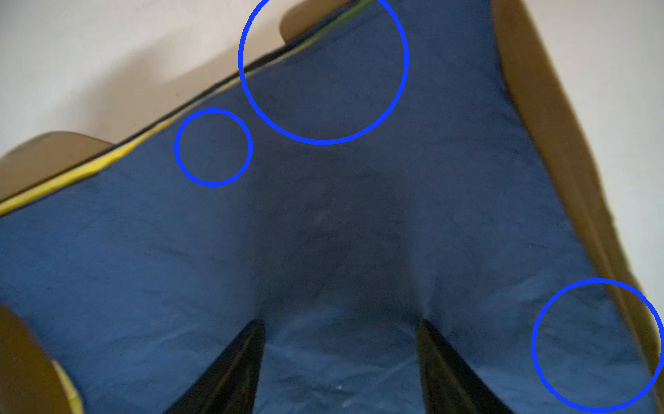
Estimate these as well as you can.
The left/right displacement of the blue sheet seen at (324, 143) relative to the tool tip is 5 mm left.
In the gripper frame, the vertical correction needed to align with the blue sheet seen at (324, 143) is 67 mm up.
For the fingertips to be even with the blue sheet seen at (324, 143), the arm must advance 23 mm.
